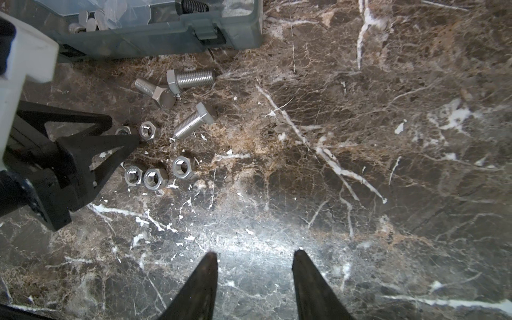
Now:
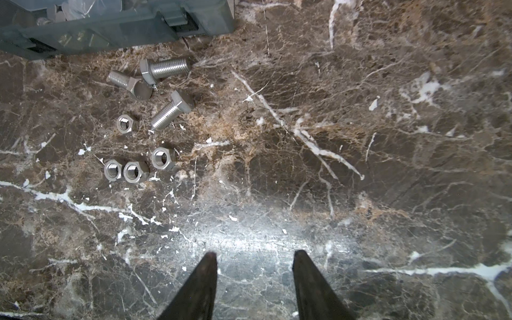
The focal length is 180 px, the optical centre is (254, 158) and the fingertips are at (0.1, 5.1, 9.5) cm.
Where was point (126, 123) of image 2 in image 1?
[149, 130]
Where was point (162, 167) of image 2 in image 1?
[182, 176]
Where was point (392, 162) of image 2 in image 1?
[416, 188]
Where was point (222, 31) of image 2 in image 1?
[249, 45]
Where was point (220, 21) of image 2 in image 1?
[249, 37]
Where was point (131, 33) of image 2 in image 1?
[158, 42]
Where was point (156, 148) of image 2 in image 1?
[177, 156]
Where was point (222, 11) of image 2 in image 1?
[252, 28]
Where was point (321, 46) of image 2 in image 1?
[348, 66]
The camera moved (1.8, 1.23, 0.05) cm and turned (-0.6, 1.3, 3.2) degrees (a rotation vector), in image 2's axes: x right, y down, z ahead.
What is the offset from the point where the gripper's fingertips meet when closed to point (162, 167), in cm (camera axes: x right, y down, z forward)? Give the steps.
Same point in image 1: (182, 176)
Lens distortion: small
With the camera's turn undone = (182, 176) rotated by (0.6, -1.3, -3.2) degrees = (178, 178)
Parallax in x = 178 − 162 = 16 px
Pixels from centre = 178 − 254 = -76 px
Depth = (focal length × move right − pixels from centre × move ahead) / parallax = (180 × 1.8 − (-76) × 0.05) / 16 = (324 − (-3.8)) / 16 = 327.8 / 16 = 20.5 cm
Right of the camera = (x − centre x) × depth / focal length = (162 − 254) × 20.5 / 180 = -10.5 cm
Down from the camera = (y − centre y) × depth / focal length = (167 − 158) × 20.5 / 180 = 1.0 cm
From the fingertips = (right, down, depth) − fingertips = (-10.5, 1.0, 20.5) − (0.1, 5.1, 9.5) = (-10.6, -4.1, 11.0) cm
Between the fingers? no
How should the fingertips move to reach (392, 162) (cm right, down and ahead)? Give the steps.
Same point in image 1: (416, 188)
Lens distortion: small
With the camera's turn undone = (416, 188) rotated by (0.6, -1.3, -3.2) degrees = (410, 177)
Parallax in x = 410 − 392 = 18 px
Pixels from centre = 410 − 254 = 156 px
Depth = (focal length × move right − pixels from centre × move ahead) / parallax = (180 × 1.8 − 156 × 0.05) / 18 = (324 − 7.8) / 18 = 316.2 / 18 = 17.6 cm
Right of the camera = (x − centre x) × depth / focal length = (392 − 254) × 17.6 / 180 = 13.5 cm
Down from the camera = (y − centre y) × depth / focal length = (162 − 158) × 17.6 / 180 = 0.4 cm
From the fingertips = (right, down, depth) − fingertips = (13.5, 0.4, 17.6) − (0.1, 5.1, 9.5) = (13.4, -4.7, 8.1) cm
Between the fingers? no
